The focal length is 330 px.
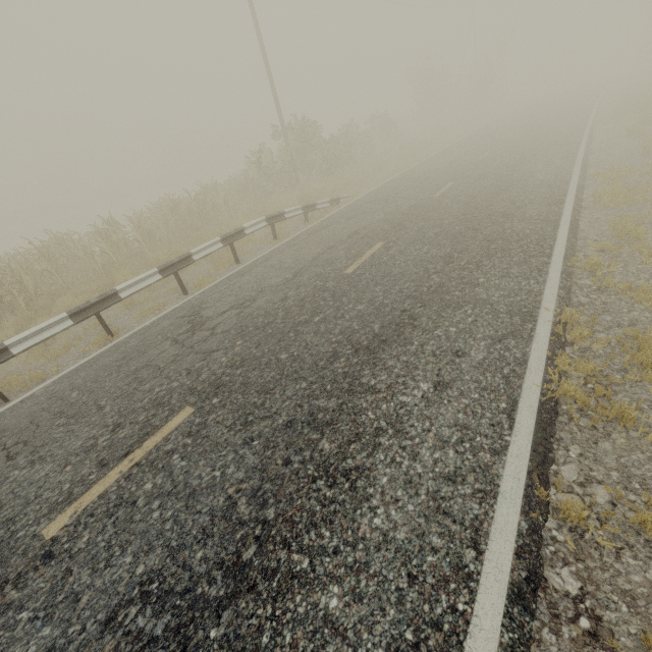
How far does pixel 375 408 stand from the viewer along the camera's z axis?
3699mm

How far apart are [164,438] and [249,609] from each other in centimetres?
220

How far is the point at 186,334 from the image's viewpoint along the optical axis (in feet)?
20.2

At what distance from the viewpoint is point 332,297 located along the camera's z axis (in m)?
6.11

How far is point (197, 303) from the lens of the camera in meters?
7.52

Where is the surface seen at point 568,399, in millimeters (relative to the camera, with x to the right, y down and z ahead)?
(2612, 794, 3504)

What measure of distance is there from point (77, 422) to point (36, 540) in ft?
5.77

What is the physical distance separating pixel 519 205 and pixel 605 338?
5.72 meters

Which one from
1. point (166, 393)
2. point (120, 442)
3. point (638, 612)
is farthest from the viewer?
point (166, 393)

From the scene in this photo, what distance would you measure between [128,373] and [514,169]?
527 inches

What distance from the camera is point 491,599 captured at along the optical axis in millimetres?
2188

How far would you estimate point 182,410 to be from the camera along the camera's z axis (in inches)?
169

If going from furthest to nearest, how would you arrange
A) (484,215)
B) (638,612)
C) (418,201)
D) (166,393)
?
(418,201) → (484,215) → (166,393) → (638,612)

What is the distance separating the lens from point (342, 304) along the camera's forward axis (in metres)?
5.83

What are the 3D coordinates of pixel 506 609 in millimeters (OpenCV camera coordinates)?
(1190, 1866, 2145)

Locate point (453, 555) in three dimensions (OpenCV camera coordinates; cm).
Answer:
(95, 171, 242)

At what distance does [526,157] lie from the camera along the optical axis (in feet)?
42.4

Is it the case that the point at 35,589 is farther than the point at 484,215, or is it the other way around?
the point at 484,215

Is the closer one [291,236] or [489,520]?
[489,520]

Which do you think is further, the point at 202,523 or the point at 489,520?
the point at 202,523
